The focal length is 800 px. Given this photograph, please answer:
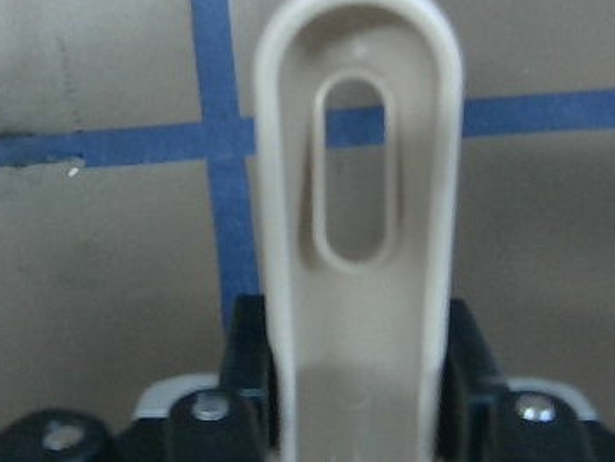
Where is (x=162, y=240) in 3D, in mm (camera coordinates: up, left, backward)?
(-2, 38, -209)

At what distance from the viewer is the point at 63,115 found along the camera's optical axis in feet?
0.670

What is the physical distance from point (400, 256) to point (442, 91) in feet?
0.101

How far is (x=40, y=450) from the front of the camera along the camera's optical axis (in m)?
0.099

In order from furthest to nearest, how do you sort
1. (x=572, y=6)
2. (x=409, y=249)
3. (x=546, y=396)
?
(x=572, y=6), (x=409, y=249), (x=546, y=396)

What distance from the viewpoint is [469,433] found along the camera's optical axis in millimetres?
122

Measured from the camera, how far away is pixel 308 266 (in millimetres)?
147

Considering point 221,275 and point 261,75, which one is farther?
point 221,275

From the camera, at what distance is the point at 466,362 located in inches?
5.13

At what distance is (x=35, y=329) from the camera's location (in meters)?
0.214

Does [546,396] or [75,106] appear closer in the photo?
[546,396]

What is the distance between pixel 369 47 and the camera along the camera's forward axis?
136mm

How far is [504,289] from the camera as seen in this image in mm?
211

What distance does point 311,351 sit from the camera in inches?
5.89

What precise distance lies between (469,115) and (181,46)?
0.076m

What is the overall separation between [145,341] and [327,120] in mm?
75

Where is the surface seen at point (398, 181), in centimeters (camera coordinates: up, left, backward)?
(0.9, -1.6, -14.4)

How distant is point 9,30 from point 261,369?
0.124 metres

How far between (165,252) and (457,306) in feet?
0.293

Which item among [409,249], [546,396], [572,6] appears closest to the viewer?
[546,396]

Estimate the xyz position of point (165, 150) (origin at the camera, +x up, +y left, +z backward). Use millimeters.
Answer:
(21, 37, -205)

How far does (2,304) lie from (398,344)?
0.388 ft

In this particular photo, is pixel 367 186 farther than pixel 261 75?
Yes
